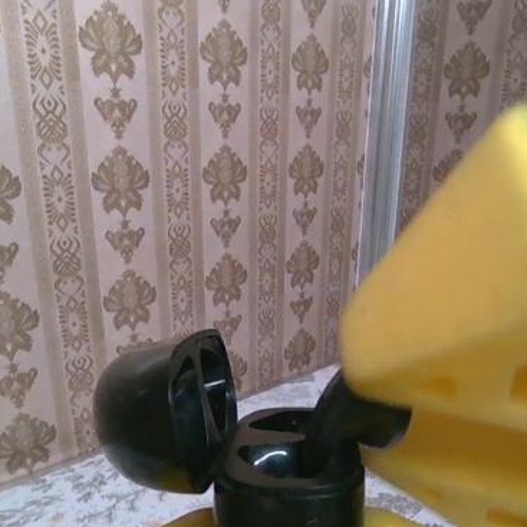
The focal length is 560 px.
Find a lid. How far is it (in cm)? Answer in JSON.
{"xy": [164, 401], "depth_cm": 6.7}
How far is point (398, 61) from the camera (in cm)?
79.9
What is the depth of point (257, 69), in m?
0.685
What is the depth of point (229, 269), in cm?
74.3
